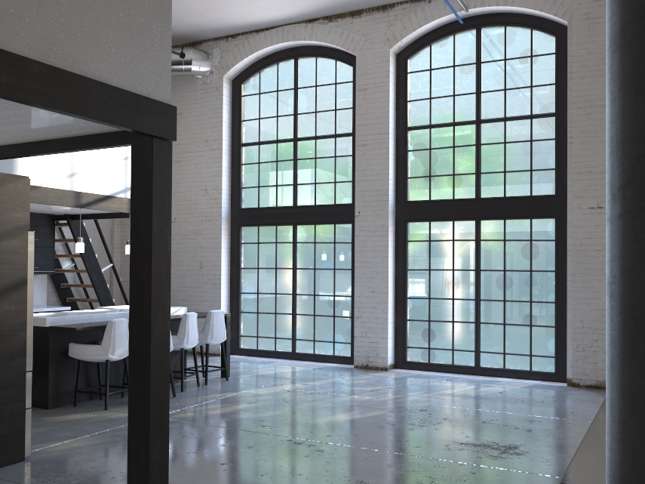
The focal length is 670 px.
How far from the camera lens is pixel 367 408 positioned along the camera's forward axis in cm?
716

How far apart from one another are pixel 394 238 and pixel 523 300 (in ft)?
6.74

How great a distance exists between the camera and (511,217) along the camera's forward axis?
9.34m

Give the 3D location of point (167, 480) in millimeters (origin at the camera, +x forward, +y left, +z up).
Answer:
(3648, 854, -1316)

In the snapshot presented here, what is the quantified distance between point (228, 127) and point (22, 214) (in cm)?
669

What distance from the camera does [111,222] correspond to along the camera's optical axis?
482 inches

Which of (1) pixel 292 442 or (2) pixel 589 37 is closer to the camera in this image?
(1) pixel 292 442

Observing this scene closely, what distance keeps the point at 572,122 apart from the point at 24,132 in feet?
23.0

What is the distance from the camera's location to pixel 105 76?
3298 mm

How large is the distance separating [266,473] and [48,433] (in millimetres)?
2304

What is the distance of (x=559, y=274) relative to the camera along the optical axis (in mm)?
9019

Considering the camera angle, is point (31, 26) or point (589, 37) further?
point (589, 37)

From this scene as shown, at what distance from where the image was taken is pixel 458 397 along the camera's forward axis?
781 cm

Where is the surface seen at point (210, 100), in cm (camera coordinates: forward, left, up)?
(1150, 193, 243)

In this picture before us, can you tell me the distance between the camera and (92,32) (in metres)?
3.23

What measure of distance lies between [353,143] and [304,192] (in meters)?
1.16

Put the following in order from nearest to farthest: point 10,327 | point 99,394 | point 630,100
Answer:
point 630,100 → point 10,327 → point 99,394

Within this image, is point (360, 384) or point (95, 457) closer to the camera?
point (95, 457)

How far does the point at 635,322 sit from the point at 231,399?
6480 millimetres

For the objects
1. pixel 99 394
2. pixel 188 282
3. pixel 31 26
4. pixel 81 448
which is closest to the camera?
pixel 31 26

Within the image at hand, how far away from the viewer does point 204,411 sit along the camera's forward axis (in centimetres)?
690

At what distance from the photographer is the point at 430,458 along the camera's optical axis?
5276mm

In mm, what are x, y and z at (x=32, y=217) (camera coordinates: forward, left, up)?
(9764, 4273, 355)
